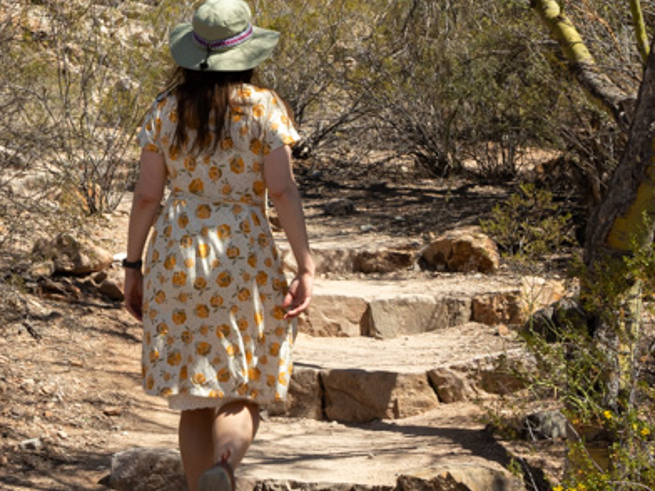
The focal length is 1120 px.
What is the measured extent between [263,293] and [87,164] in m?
4.79

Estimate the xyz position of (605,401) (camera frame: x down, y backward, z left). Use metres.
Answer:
(0.46, -3.37, -0.81)

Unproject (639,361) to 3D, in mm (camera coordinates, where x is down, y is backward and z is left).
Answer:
(367, -3653, -984)

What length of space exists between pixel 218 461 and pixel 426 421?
208cm

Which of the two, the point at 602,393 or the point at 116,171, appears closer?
the point at 602,393

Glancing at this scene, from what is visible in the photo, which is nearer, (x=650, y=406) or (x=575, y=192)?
(x=650, y=406)

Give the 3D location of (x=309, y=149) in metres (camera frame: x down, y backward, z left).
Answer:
(-1.03, -11.97, 0.19)

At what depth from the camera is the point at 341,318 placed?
6957 mm

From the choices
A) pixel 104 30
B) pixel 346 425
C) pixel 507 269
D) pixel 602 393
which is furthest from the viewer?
pixel 104 30

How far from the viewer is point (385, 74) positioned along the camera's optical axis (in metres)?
10.9

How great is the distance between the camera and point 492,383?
5529 millimetres

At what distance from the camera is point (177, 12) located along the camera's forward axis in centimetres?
1026

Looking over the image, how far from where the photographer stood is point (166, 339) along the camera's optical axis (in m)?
3.47

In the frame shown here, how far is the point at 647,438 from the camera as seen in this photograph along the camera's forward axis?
9.41 ft

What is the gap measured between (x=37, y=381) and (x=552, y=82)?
422 cm

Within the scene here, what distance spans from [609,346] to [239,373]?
111cm

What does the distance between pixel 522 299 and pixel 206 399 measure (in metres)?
3.32

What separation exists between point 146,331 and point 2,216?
2406mm

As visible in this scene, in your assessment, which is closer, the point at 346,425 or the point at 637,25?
the point at 637,25

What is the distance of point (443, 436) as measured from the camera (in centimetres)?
501

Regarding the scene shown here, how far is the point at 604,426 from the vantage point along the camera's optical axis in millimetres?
3626

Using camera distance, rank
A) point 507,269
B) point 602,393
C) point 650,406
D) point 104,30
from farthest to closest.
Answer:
point 104,30, point 507,269, point 650,406, point 602,393

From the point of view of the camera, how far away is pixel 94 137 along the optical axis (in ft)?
26.6
